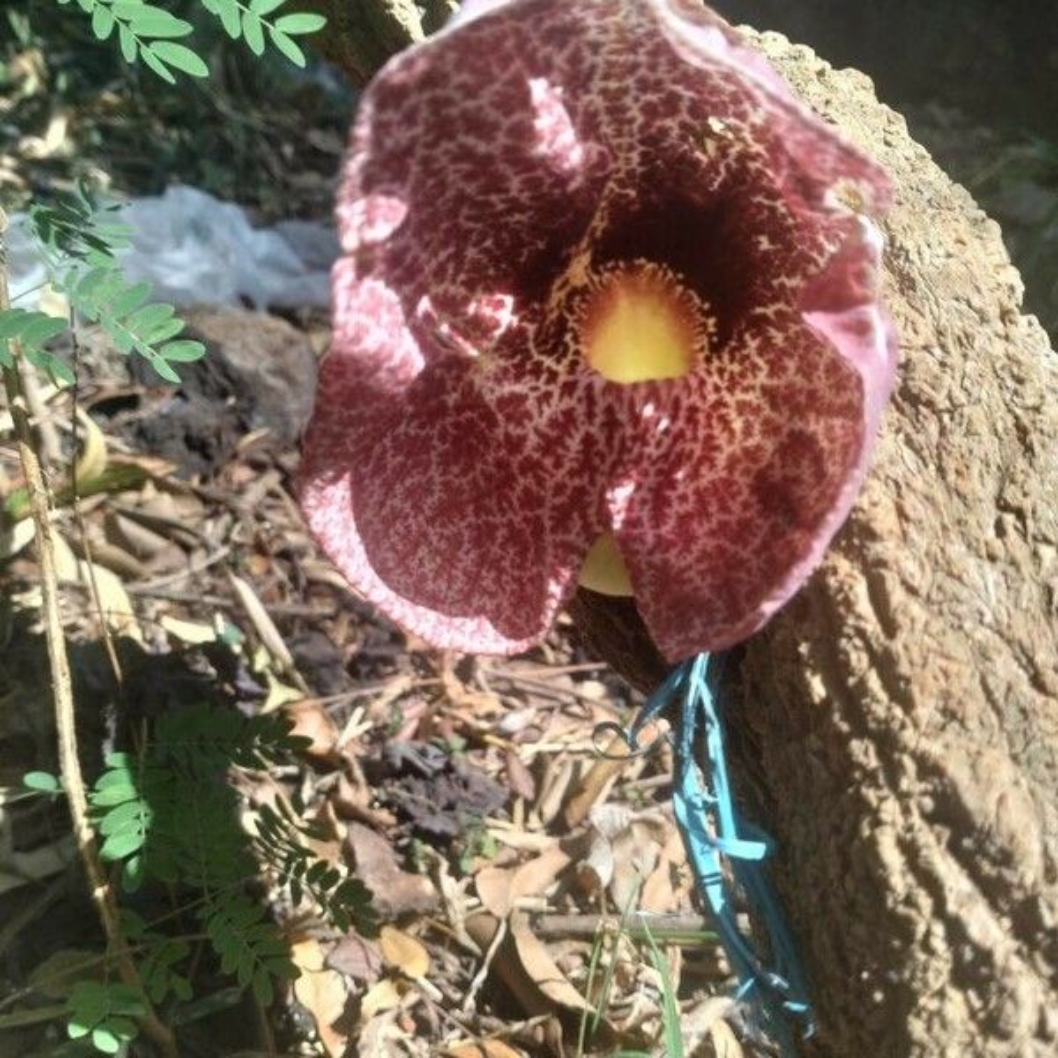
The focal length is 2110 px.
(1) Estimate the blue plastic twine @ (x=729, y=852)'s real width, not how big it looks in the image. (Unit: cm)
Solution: About 2.7 cm, judging by the image.
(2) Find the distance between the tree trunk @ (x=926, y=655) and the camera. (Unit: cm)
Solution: The camera is 64.1 cm from the tree trunk @ (x=926, y=655).
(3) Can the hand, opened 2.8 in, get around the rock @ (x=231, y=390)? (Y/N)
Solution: N
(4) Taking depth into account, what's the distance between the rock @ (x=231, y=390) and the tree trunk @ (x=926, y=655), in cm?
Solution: Just about 53.6 cm.
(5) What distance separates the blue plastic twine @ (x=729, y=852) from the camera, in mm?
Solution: About 668 mm.
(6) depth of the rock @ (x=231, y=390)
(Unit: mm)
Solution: Depth: 1088 mm.
